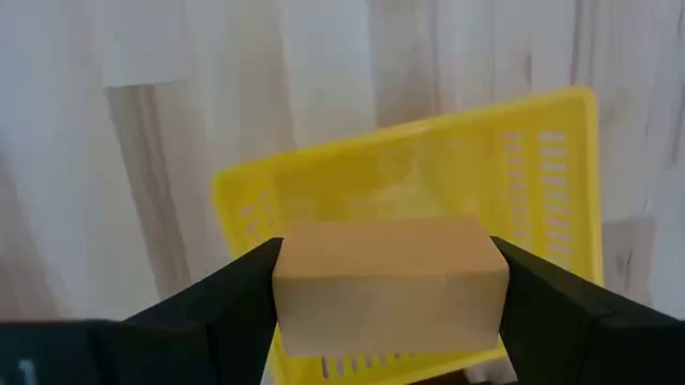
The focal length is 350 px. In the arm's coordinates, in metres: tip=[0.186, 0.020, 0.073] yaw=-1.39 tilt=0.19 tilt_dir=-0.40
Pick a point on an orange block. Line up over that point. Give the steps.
Orange block: pixel (390, 280)
Where the gripper would land: (381, 253)
Offset right in the image ≈ -0.003 m
Offset up in the image ≈ 0.003 m
Image right, in the arm's axes = (cos(yaw), sin(yaw)) = (cos(-1.39), sin(-1.39)) = (0.180, -0.984)
Image up, in the arm's axes = (-sin(yaw), cos(yaw)) = (0.984, 0.180)
Move = offset right * image right + offset up * image up = -0.003 * (0.180, -0.984) + 0.003 * (0.984, 0.180) = (0.002, 0.003) m
Target = tip + move = (0.186, 0.020) + (0.002, 0.003) = (0.188, 0.023) m
Distance to move = sqrt(0.002^2 + 0.003^2) = 0.004 m
Lined up before moving (within 0.02 m)? 0.004 < 0.02, so yes
